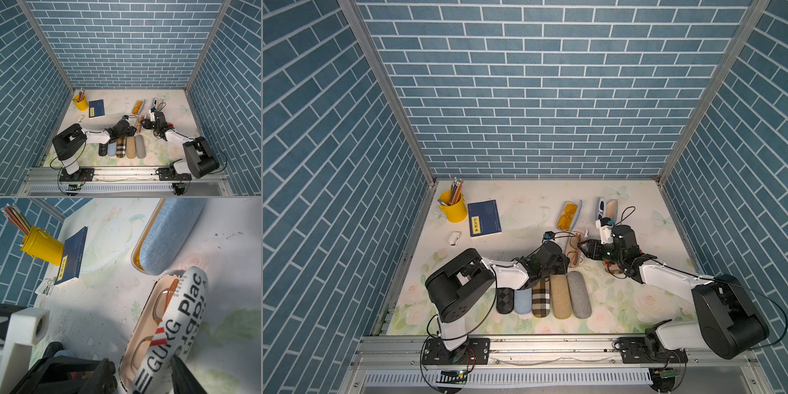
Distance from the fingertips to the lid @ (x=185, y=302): fifty-seven millimetres.
